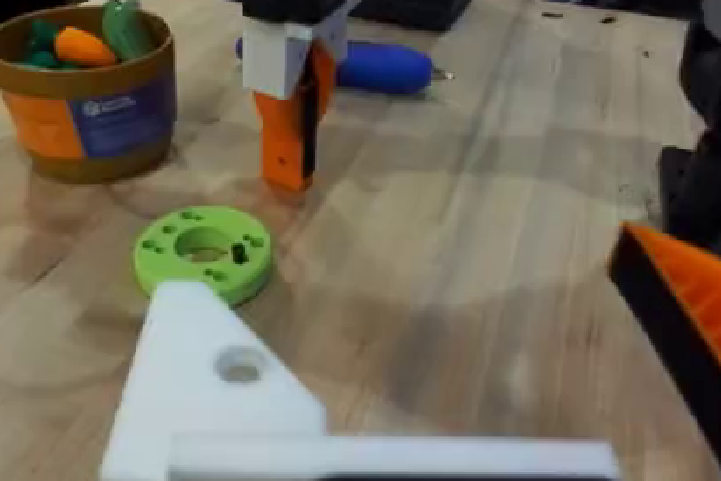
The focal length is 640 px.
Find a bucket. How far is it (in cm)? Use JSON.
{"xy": [84, 86], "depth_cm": 44.3}
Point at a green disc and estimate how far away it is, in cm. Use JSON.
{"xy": [205, 250], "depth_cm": 43.5}
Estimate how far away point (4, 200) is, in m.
0.484
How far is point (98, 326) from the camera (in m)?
0.382
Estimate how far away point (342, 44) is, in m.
0.452
